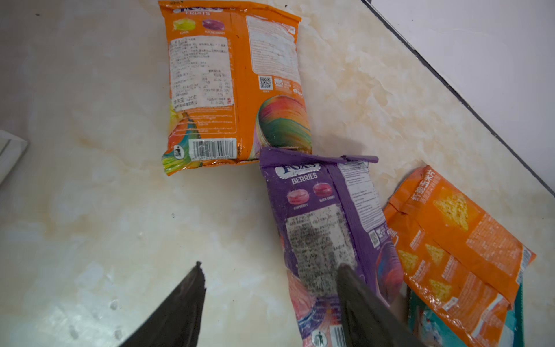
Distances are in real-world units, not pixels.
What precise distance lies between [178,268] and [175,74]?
0.144m

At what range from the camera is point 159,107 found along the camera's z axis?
0.172 meters

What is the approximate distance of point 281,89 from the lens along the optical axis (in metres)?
0.171

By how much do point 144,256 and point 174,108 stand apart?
0.110 m

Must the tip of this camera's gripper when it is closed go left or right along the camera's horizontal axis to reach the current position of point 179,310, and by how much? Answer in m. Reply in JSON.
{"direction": "left", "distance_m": 0.031}

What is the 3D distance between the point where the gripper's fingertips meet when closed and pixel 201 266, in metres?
0.092

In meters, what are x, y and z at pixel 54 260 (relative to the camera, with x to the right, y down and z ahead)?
(-0.149, 0.063, 0.135)

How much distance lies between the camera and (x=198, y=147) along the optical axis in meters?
0.146

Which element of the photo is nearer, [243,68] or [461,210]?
[243,68]

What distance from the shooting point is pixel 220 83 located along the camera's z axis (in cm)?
15.4

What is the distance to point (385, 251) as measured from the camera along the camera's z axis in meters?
0.172

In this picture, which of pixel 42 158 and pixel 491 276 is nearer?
pixel 42 158

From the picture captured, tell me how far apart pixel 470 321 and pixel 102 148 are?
35.2cm

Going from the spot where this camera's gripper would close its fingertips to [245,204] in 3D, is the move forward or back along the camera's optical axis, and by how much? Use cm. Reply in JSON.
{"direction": "forward", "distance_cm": 8.7}

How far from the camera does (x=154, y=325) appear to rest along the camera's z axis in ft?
0.205

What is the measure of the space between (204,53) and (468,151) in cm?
39.1

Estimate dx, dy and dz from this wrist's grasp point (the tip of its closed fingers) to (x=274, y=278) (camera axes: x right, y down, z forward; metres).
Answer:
(0.006, 0.048, 0.084)

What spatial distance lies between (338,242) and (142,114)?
19.0 centimetres

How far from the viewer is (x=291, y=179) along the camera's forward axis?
6.32 inches

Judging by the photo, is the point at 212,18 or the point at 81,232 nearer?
the point at 81,232

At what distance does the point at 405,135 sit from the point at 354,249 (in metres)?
0.186

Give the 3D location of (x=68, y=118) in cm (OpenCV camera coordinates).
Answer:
(-15.5, -3.3, 15.1)

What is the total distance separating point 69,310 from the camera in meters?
0.133

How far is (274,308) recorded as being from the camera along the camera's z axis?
0.174m

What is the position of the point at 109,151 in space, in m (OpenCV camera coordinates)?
(-0.127, -0.010, 0.155)
